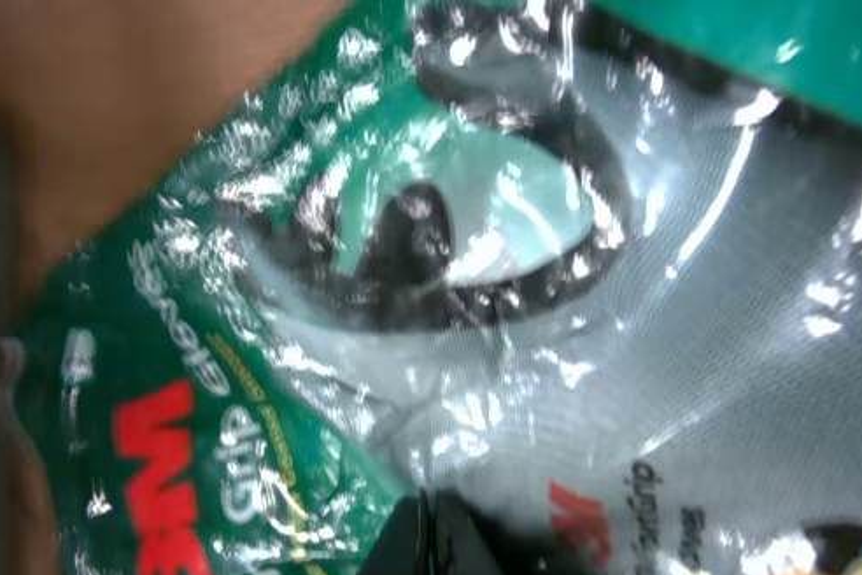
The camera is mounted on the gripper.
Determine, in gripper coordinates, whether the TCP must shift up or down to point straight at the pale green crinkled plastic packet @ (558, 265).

up

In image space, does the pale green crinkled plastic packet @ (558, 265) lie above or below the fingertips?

above

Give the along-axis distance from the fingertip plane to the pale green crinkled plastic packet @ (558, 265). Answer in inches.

approx. 0.7in

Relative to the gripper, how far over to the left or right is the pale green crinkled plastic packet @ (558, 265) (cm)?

right: 2.1cm

